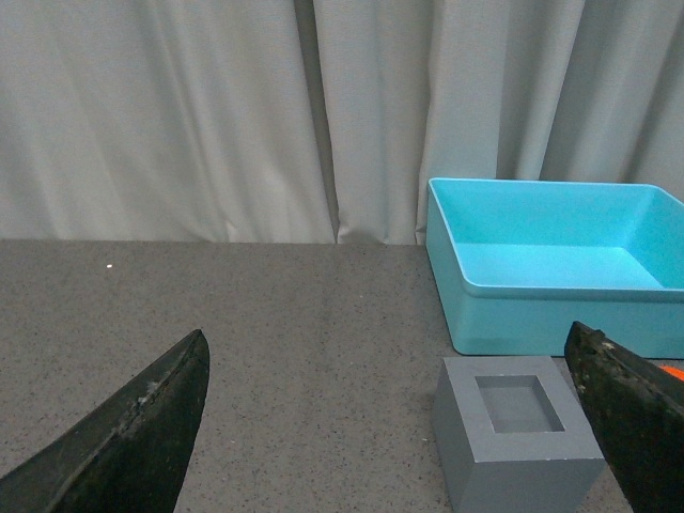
Input: Exercise: find the lateral displacement from the fingertips to the square-recess cube. Report lengths in cm. Number only. Count right as positive.
Output: 10.9
Input: So how far away from us is the square-recess cube in this picture? Report lengths in cm. Number only.
Output: 28.4
Input: Which direction along the image's vertical axis must the gripper shift to point at the square-recess cube?
Output: down
